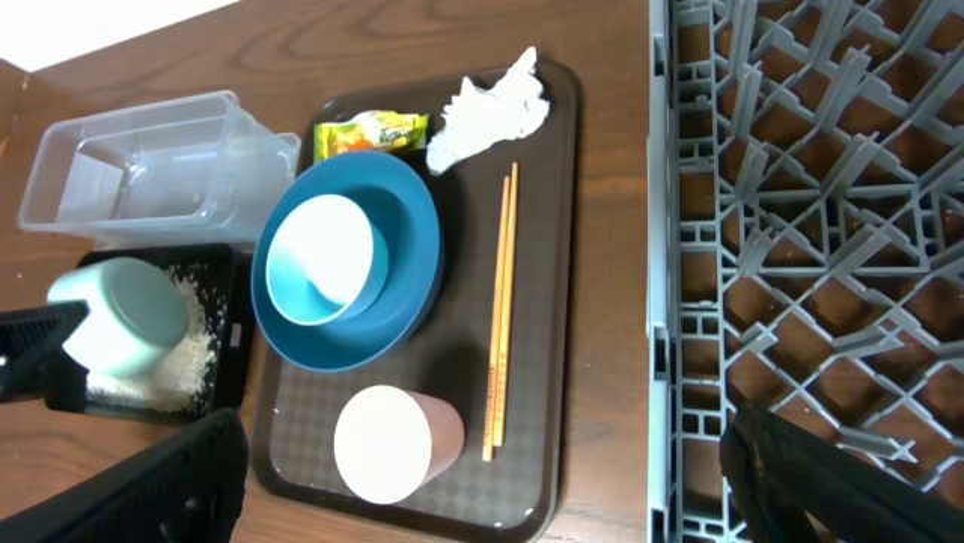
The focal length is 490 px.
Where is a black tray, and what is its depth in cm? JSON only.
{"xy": [487, 503], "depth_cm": 38.1}
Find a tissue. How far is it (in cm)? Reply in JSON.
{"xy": [490, 115], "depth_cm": 43.7}
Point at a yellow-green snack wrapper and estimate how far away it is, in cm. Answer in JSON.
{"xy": [380, 130], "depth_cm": 49.4}
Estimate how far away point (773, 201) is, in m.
0.34
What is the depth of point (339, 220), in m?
0.46
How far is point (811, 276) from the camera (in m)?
0.33
